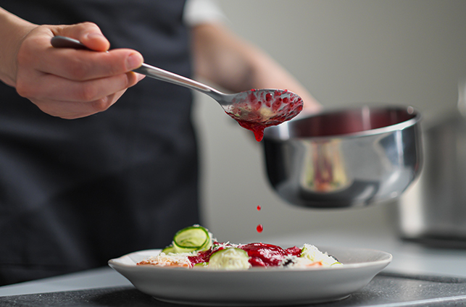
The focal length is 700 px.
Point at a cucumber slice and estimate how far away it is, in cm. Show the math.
Location: (230, 259)
Edges: (209, 260), (248, 258)
Size in pixels = sqrt((248 - 209)^2 + (260 - 258)^2) = 39 px
Physical size ≈ 3.3 cm
Depth = focal length * physical size / size in pixels = 700 * 3.3 / 39 = 59.2 cm
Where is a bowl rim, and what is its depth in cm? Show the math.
Location: (346, 135)
Edges: (264, 132), (420, 116)
Size in pixels = sqrt((420 - 264)^2 + (132 - 116)^2) = 157 px
Physical size ≈ 17.4 cm
Depth = focal length * physical size / size in pixels = 700 * 17.4 / 157 = 77.6 cm
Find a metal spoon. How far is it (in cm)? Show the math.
Location: (234, 103)
Edges: (51, 40), (293, 116)
Size in pixels = sqrt((293 - 51)^2 + (116 - 40)^2) = 254 px
Physical size ≈ 24.2 cm
Depth = focal length * physical size / size in pixels = 700 * 24.2 / 254 = 66.7 cm
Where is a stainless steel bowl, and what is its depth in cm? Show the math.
Location: (344, 156)
Edges: (266, 167), (421, 145)
Size in pixels = sqrt((421 - 266)^2 + (167 - 145)^2) = 157 px
Physical size ≈ 17.5 cm
Depth = focal length * physical size / size in pixels = 700 * 17.5 / 157 = 78.0 cm
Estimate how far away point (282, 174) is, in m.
0.812
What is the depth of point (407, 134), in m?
0.760
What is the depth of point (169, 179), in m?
1.039
